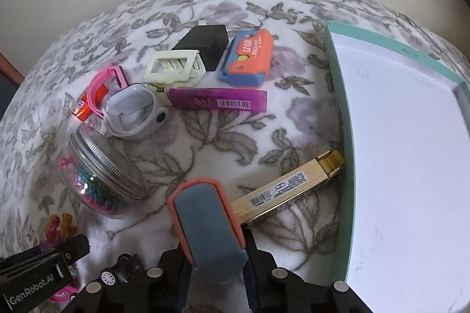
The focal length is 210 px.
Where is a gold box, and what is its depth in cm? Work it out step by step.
Position in the image: (288, 192)
Edges: (282, 175), (294, 198)
Apparent size = √((294 - 282)² + (198 - 175)²) = 26 px
Actual size ≈ 1.5 cm
Depth = focal length × actual size / apparent size = 210 × 1.5 / 26 = 12.1 cm
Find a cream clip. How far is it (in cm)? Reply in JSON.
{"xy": [174, 68], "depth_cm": 16.8}
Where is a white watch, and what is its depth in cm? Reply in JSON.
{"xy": [134, 112], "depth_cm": 18.8}
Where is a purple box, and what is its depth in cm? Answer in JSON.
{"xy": [218, 100], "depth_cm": 15.3}
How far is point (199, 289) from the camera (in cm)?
12.5
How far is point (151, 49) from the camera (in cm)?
20.5
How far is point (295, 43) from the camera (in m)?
0.173
